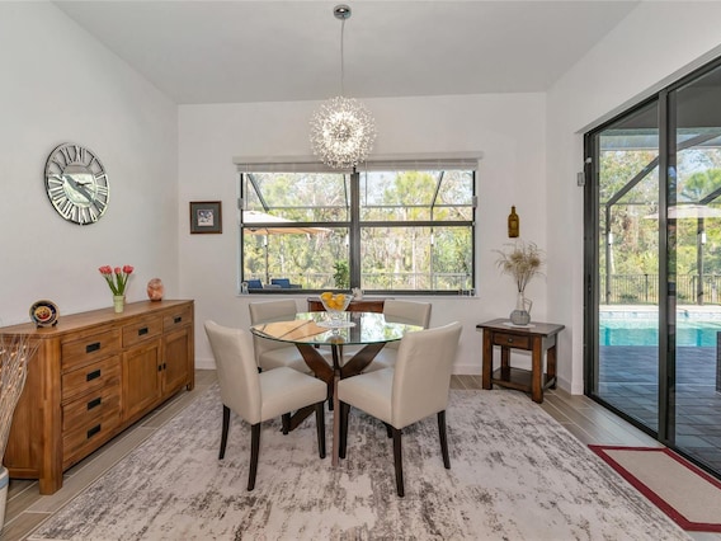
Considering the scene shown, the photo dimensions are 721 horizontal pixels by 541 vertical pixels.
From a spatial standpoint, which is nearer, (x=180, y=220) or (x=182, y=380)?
(x=182, y=380)

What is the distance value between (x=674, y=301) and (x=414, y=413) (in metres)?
1.96

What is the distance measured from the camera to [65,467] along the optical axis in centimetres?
201

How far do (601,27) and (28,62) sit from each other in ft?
13.3

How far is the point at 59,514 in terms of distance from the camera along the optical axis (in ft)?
5.76

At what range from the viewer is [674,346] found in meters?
2.55

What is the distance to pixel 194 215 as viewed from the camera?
416 centimetres

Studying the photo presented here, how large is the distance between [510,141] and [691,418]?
2857 millimetres

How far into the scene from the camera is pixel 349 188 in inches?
167

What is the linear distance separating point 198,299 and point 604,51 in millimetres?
4484

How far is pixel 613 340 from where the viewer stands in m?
3.24

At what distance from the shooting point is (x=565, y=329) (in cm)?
362

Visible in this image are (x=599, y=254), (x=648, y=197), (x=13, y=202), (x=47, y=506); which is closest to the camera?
(x=47, y=506)

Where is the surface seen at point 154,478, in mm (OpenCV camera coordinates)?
(-1189, 1192, 2072)

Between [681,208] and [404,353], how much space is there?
2.12 m

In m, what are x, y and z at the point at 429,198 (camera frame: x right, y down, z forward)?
(0.77, -0.81, 4.23)

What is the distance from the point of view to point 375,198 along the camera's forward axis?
13.9 feet

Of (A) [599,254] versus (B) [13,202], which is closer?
(B) [13,202]

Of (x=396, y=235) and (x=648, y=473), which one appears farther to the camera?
(x=396, y=235)

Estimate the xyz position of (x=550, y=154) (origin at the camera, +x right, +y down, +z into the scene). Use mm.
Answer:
(1959, -1207, 3936)

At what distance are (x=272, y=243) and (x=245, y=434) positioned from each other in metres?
2.30

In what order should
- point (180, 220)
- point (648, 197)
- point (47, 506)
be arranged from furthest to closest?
1. point (180, 220)
2. point (648, 197)
3. point (47, 506)

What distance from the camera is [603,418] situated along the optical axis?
303 centimetres
